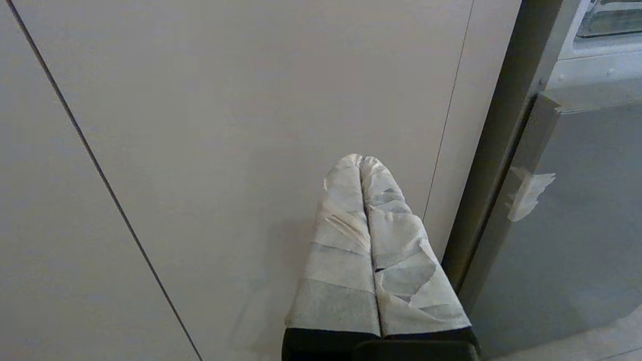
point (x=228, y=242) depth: 572 mm
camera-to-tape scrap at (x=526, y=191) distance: 507 mm
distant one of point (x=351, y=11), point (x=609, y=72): point (x=609, y=72)
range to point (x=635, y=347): 977 mm
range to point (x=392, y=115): 498 mm
